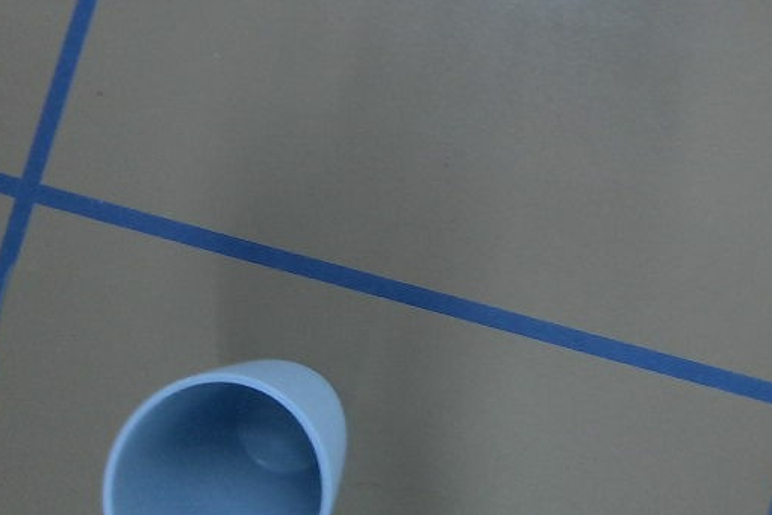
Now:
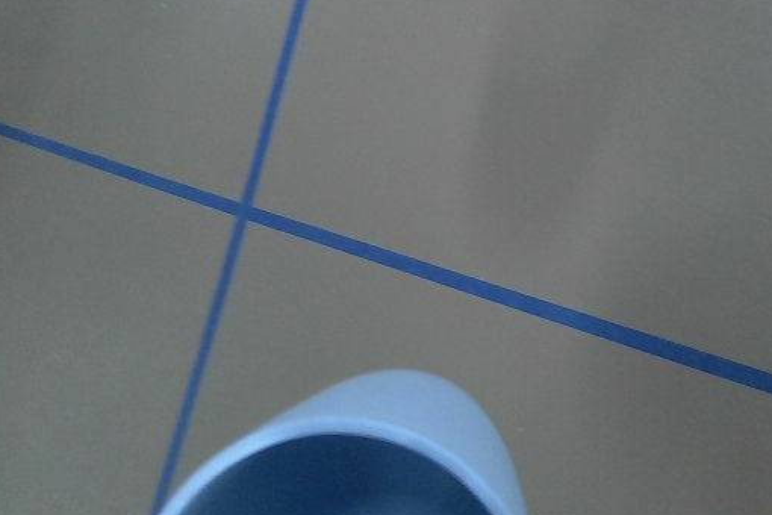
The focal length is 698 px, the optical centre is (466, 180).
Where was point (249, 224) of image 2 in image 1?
out of view
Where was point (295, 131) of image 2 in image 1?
out of view
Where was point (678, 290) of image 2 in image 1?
out of view
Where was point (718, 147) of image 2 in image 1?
out of view
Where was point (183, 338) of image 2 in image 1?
out of view
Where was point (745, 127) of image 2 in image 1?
out of view
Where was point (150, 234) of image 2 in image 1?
out of view
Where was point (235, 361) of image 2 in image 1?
out of view
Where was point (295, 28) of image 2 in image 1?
out of view
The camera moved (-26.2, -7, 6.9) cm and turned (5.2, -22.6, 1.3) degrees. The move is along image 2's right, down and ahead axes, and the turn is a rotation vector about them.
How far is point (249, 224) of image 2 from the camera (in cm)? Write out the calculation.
Same point in image 1: out of view, so can't triangulate
Depth ≈ 49.0 cm
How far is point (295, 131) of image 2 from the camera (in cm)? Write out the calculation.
Same point in image 1: out of view, so can't triangulate
Depth ≈ 48.8 cm
